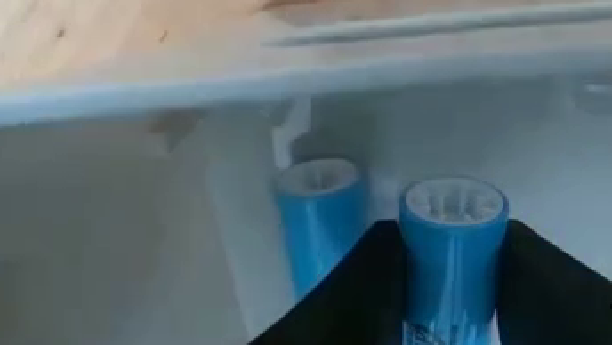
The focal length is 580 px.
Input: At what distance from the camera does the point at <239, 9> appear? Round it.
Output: Around 12 cm.
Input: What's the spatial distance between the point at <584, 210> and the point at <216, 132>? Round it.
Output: About 8 cm apart.
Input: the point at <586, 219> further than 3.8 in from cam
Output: yep
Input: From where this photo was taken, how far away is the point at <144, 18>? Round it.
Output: Estimated at 12 cm.
